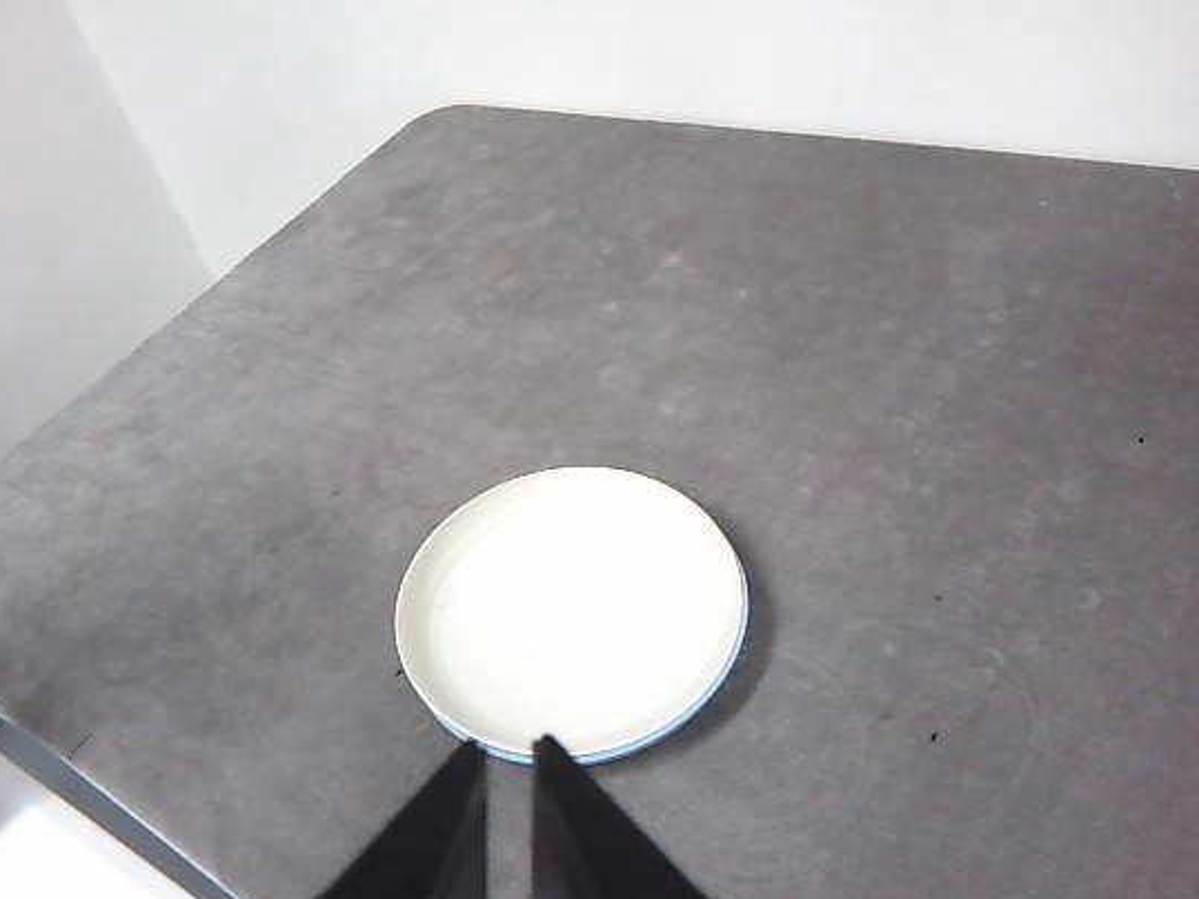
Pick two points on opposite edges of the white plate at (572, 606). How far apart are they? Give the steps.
Actual size ≈ 20.6 cm
Edges: (397, 615), (746, 615)
Apparent size = 746 - 397 = 349 px
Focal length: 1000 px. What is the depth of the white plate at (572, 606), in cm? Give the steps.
Depth = focal length * actual size / apparent size = 1000 * 20.6 / 349 = 59.0 cm
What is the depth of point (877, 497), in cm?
60.3
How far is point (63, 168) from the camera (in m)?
1.437
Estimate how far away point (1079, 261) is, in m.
0.692
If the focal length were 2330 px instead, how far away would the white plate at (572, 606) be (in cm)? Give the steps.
Depth = focal length * actual size / apparent size = 2330 * 20.6 / 349 = 137.5 cm
